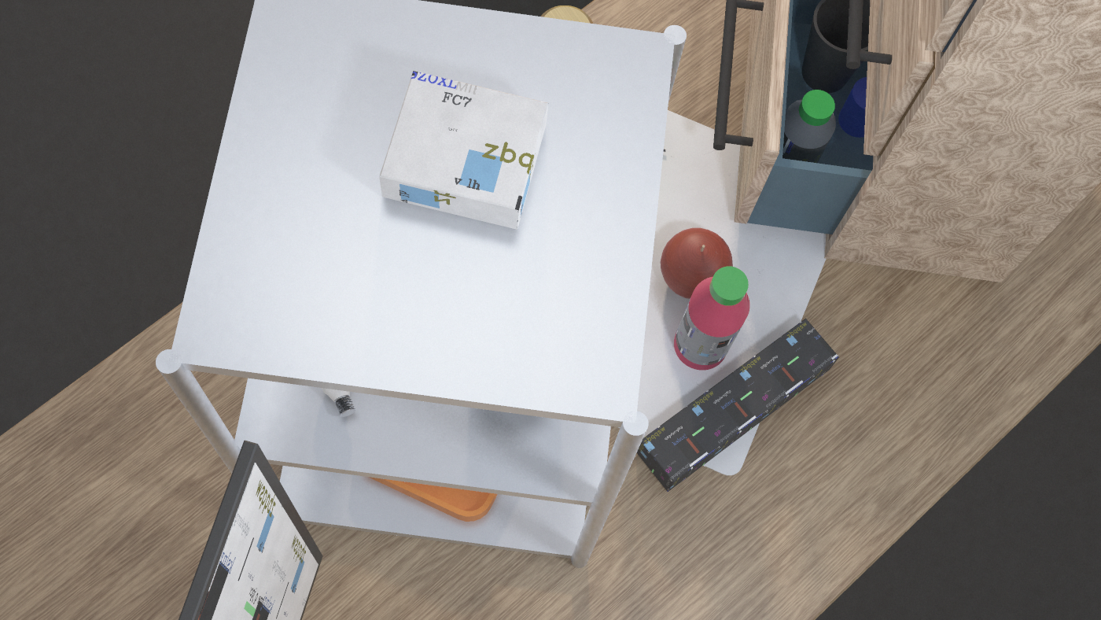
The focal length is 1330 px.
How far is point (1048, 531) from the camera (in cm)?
216.2
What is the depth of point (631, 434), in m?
0.750
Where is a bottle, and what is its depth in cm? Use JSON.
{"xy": [808, 127], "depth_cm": 120.6}
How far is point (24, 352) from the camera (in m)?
2.176
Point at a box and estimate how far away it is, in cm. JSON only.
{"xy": [736, 404], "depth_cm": 117.1}
